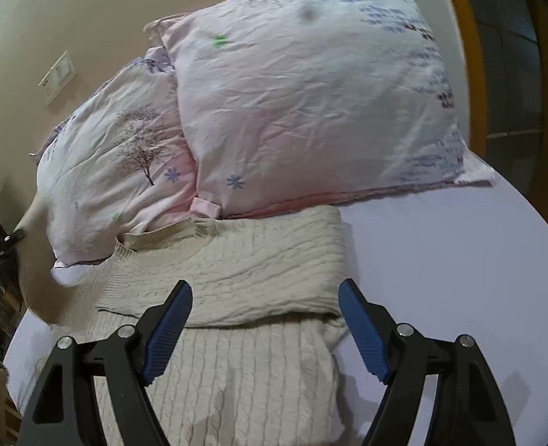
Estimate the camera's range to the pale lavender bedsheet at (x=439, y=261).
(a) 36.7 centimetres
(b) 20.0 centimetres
(b)
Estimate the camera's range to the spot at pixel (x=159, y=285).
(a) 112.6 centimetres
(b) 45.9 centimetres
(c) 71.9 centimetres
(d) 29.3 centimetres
(d)
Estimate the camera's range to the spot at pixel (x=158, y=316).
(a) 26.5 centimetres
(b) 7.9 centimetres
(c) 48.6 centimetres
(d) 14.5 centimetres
(b)
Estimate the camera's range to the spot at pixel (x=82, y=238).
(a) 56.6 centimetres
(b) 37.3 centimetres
(b)
